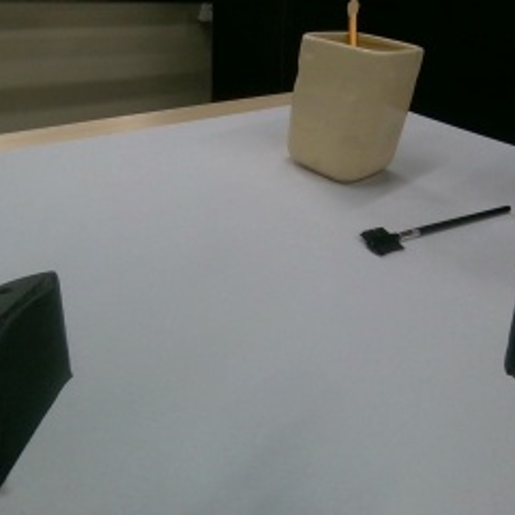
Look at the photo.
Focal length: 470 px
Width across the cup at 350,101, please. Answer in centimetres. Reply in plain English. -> The true width of the cup at 350,101 is 9.7cm.
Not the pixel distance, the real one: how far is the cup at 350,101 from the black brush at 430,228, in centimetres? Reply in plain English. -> A straight line from the cup at 350,101 to the black brush at 430,228 would be 11.7cm long.
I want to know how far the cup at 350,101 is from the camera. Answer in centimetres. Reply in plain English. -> The cup at 350,101 appears at a camera distance of 36.7cm.
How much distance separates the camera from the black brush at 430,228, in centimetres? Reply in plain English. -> The black brush at 430,228 has a depth from the camera of 34.8cm.
